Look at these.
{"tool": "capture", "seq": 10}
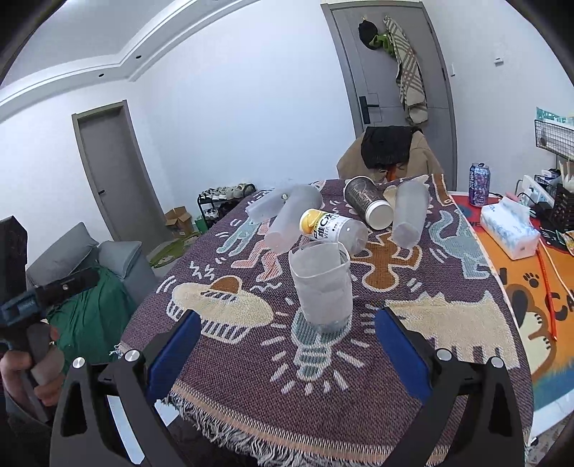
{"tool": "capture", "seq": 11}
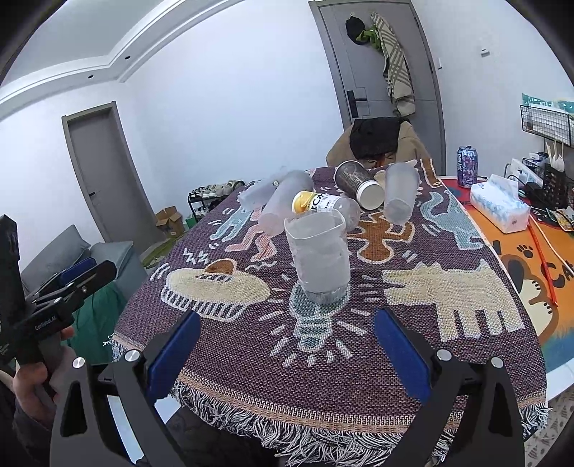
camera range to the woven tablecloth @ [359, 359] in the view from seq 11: 19.3 cm
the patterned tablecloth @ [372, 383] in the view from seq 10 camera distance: 19.0 cm
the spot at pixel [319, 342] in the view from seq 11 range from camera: 22.4 cm
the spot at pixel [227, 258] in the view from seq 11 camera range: 42.0 cm
